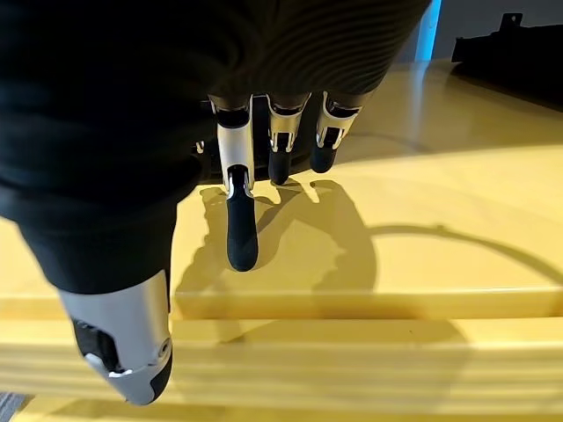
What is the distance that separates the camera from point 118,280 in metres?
0.06

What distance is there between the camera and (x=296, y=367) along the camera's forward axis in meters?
0.09

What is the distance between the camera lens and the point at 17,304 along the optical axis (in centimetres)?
11.4

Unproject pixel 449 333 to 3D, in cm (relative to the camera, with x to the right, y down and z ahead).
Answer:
(5.5, 3.3, 8.5)

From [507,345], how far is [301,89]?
9.5 cm

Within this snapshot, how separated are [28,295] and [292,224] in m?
0.12

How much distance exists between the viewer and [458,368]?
0.09 meters

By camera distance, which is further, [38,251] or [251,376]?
[251,376]

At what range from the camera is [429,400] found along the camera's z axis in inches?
3.65

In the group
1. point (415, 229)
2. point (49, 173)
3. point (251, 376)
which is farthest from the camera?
point (415, 229)

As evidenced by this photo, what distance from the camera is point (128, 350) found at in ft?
0.24

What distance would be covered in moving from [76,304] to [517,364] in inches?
4.82

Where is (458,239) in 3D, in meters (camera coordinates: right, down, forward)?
(0.083, 0.007, 0.122)

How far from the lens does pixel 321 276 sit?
0.11 metres

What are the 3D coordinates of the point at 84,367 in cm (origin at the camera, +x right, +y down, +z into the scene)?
(-6.9, 5.4, 10.5)

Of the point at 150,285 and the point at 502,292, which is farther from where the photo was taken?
the point at 502,292

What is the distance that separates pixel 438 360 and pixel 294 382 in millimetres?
46

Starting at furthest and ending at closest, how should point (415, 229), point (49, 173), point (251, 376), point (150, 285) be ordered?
point (415, 229) > point (251, 376) > point (150, 285) > point (49, 173)

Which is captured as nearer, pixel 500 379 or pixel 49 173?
pixel 49 173

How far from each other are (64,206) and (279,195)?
137 mm

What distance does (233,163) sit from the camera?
138 millimetres

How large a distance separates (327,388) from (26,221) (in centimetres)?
9.5

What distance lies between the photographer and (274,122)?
0.500 feet
